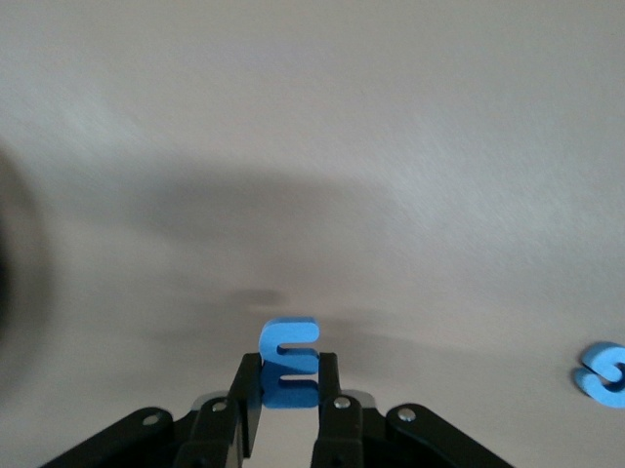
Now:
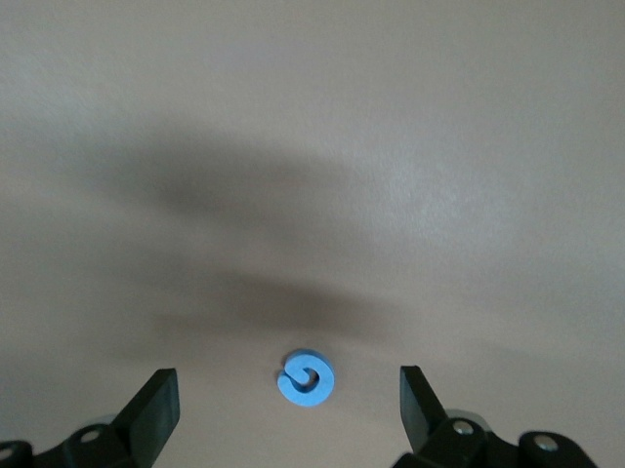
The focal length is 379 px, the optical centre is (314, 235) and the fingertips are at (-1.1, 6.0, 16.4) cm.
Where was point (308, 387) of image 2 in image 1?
[619, 385]
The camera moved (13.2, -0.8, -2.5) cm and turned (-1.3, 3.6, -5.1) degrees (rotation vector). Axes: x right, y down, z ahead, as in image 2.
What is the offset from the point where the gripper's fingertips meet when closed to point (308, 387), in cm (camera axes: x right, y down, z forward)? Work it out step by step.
Match in image 1: (619, 385)
Lens distortion: small
Corrected for the turn = (619, 385) rotated by (1.3, -3.6, 5.1) degrees = (566, 393)
Shift in x = 566 - 308 = 258 px
Pixels from centre = 566 - 314 = 252 px
Depth = (focal length × move right - pixels from centre × move ahead) / shift = (379 × 13.2 - 252 × (-2.5)) / 258 = (5002.8 - (-630)) / 258 = 5632.8 / 258 = 21.8 cm
Right of the camera = (x - centre x) × depth / focal length = (308 - 314) × 21.8 / 379 = -0.3 cm
Down from the camera = (y - centre y) × depth / focal length = (387 - 235) × 21.8 / 379 = 8.7 cm
Offset = (right, down, depth) - fingertips = (-0.3, 8.7, 21.8) - (-1.1, 6.0, 16.4) = (0.8, 2.7, 5.4) cm
Is that point where the fingertips would close? no
